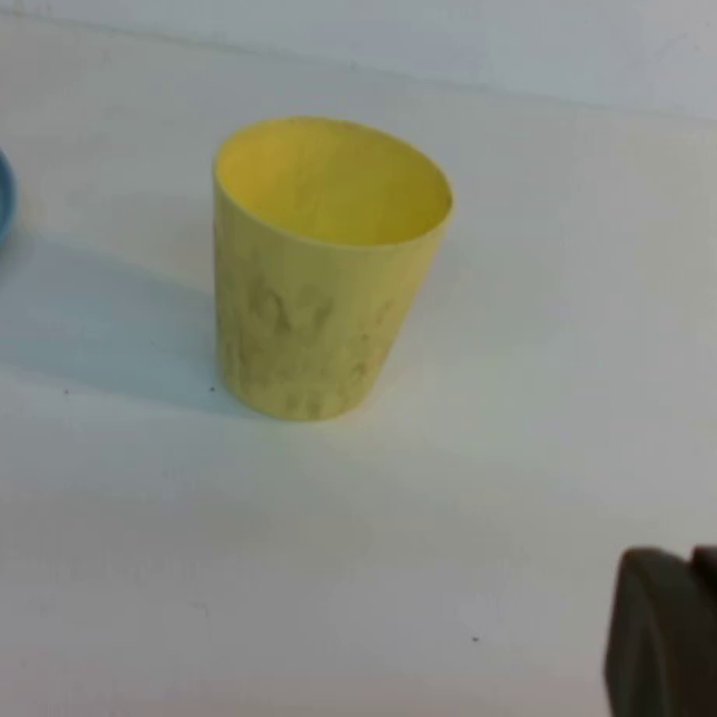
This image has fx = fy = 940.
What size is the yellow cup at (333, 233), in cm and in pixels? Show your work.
Actual size ≈ 10.4 cm
Endpoints: (333, 120), (333, 417)
Size in the image = 417 − 120 = 297 px
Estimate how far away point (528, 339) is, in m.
0.399
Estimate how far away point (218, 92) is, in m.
0.506
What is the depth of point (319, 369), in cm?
31.2
